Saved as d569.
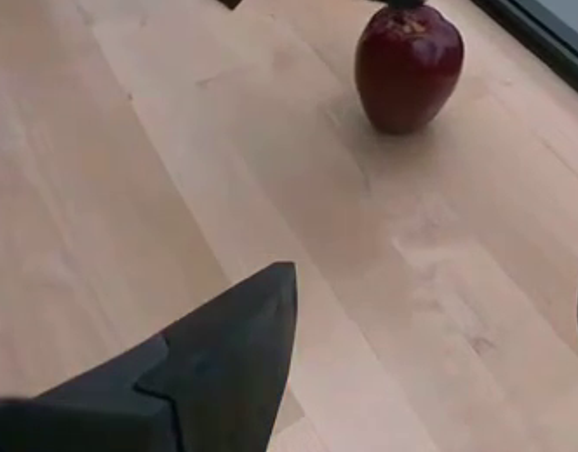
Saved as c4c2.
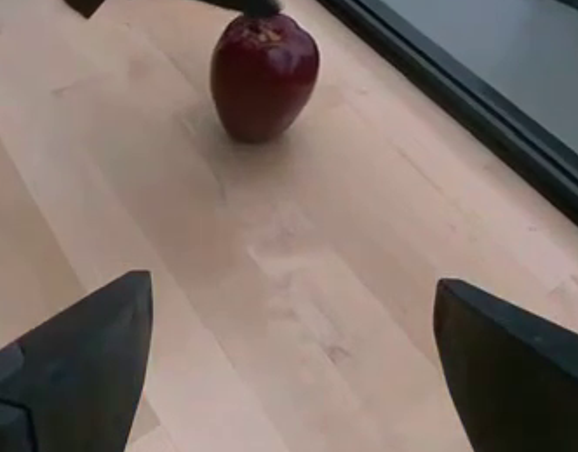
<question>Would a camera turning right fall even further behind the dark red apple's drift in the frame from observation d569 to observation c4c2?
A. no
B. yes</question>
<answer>B</answer>
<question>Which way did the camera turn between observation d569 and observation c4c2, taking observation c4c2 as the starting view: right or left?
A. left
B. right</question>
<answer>A</answer>
